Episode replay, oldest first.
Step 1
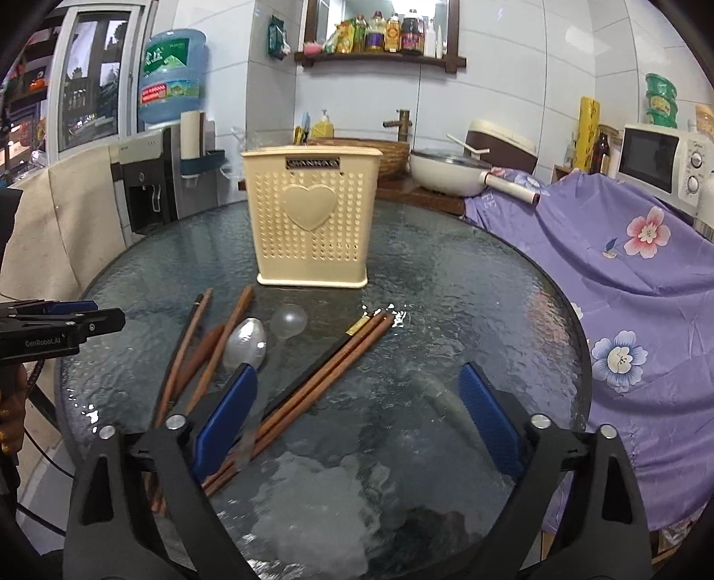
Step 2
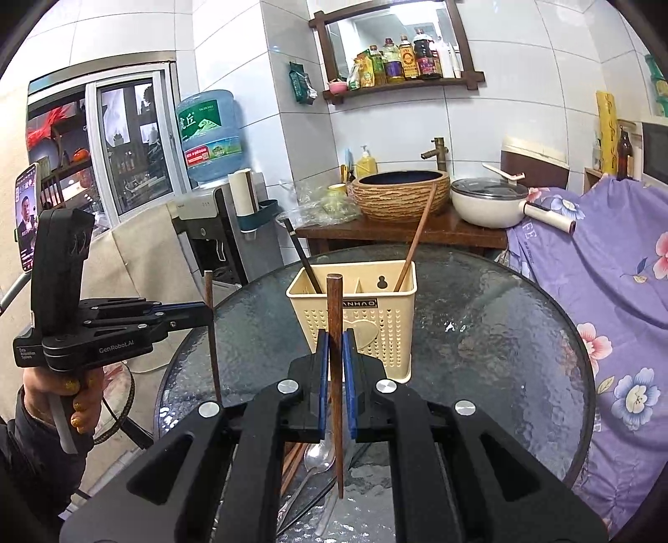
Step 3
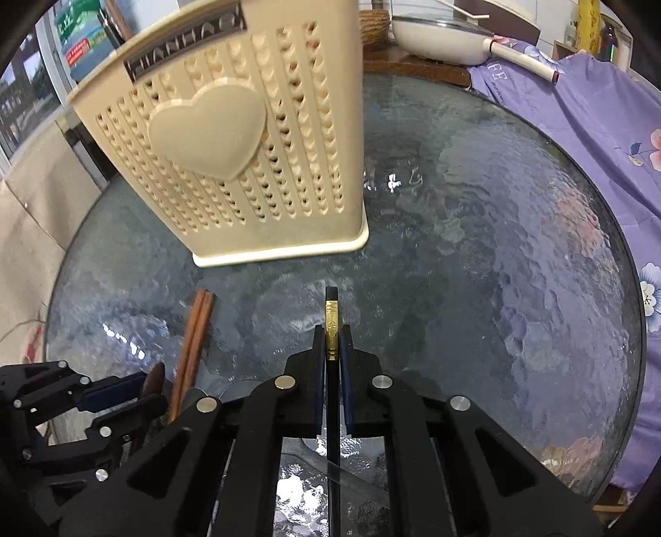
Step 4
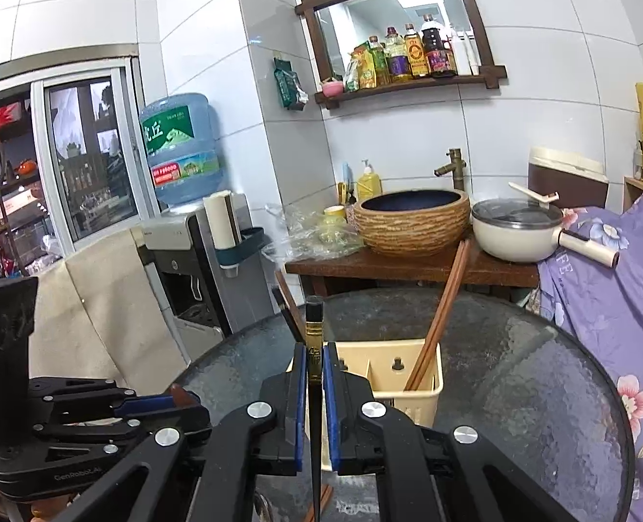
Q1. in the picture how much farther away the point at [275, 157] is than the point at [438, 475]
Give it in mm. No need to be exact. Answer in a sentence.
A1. I'd say 912 millimeters.

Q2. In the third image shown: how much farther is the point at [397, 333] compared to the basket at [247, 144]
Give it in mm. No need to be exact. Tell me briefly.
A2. Around 39 millimeters deeper.

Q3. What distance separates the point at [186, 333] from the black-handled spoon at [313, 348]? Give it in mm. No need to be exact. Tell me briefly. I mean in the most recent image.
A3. Just about 1187 millimeters.

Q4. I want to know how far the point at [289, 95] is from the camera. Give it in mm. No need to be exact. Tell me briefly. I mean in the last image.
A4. Estimated at 947 millimeters.

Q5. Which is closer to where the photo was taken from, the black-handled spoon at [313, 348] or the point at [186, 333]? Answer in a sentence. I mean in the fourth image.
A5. The nearer one is the black-handled spoon at [313, 348].

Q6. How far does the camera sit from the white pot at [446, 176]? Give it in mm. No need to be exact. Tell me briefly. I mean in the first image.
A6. 756 millimeters.

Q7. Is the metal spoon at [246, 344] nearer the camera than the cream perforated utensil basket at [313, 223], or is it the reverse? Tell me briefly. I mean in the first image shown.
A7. Looks like the metal spoon.

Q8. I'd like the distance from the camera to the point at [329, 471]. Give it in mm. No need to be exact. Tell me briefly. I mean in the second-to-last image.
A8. 94 millimeters.

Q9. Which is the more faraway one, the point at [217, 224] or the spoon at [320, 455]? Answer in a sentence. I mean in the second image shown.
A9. It would be the point at [217, 224].

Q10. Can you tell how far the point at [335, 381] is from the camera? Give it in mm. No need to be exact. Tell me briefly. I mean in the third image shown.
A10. 114 millimeters, roughly.

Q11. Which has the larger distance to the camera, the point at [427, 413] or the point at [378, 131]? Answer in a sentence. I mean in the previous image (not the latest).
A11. My answer is the point at [378, 131].

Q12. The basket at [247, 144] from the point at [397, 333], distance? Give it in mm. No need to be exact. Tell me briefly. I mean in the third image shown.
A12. 124 millimeters or so.

